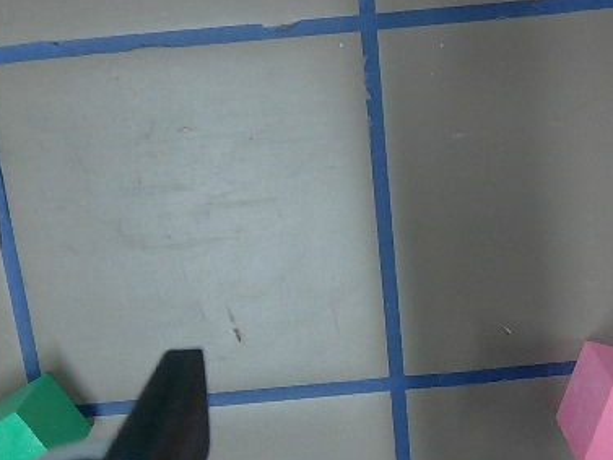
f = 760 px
[request] is the camera less than 0.29 meters away from pixel column 119, row 117
True or false?
[reply] false
[request] Is pixel column 218, row 220 in excess of 0.2 meters from the lens? True or false?
[reply] true
[request] Judging from the image, how far is pixel column 447, row 267 from pixel column 594, row 308? I need it in m. Number only.
[reply] 0.100
[request] From this vantage point, how far off is pixel column 182, row 282? I need it in m. Number only.
[reply] 0.500
[request] What is the distance between the camera and pixel column 594, row 308? I need it in m. Number only.
[reply] 0.484
